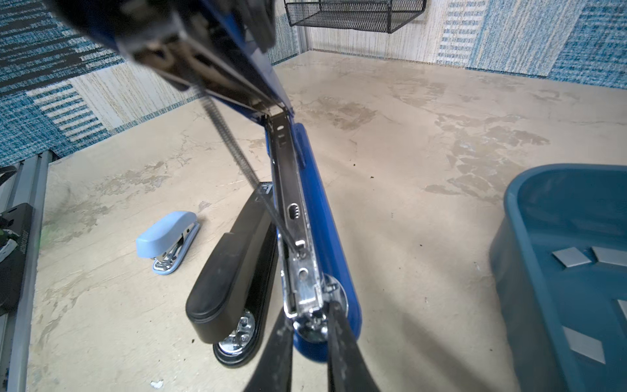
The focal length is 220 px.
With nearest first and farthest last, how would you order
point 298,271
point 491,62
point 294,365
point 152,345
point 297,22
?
1. point 298,271
2. point 294,365
3. point 152,345
4. point 491,62
5. point 297,22

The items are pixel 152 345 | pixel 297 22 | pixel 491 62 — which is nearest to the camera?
pixel 152 345

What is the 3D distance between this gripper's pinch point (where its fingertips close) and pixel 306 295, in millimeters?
19

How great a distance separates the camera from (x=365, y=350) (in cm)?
15.3

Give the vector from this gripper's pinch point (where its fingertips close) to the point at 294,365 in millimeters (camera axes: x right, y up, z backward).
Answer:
(-10, -62, -60)

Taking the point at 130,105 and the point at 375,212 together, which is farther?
the point at 130,105

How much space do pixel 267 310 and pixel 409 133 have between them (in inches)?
11.09

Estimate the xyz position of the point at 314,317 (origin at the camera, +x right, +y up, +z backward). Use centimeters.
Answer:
(0.2, -4.2, -8.1)

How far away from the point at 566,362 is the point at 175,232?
0.895ft

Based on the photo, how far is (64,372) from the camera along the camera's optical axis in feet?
0.566

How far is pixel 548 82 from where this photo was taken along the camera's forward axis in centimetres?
36.0

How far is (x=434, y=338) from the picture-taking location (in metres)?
0.152

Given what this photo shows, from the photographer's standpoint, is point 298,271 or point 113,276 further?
point 113,276

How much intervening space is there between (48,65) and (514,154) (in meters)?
0.793

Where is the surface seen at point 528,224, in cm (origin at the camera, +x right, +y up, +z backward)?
(17.5, -2.4, -17.7)

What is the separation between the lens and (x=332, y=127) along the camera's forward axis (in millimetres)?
362

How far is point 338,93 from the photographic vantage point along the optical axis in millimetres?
451

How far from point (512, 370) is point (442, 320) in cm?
4.1

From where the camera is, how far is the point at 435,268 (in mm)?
184

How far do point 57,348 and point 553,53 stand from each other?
0.743 meters

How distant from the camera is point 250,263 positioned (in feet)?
0.540

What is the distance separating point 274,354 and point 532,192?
7.75 inches

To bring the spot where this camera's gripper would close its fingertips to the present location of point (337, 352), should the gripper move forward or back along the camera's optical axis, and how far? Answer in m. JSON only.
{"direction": "back", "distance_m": 0.026}

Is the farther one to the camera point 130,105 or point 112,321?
point 130,105

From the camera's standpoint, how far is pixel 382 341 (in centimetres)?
15.5

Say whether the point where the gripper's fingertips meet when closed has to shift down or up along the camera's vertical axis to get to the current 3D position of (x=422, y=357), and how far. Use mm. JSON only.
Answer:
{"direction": "down", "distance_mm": 51}

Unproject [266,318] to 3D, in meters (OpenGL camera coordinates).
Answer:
(-0.035, -0.094, -0.178)
